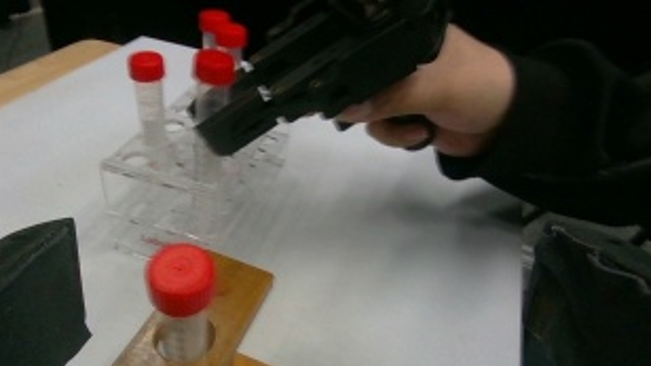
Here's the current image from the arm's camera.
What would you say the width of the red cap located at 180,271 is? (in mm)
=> About 20mm across.
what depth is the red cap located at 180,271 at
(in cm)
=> The red cap located at 180,271 sits about 14cm away.
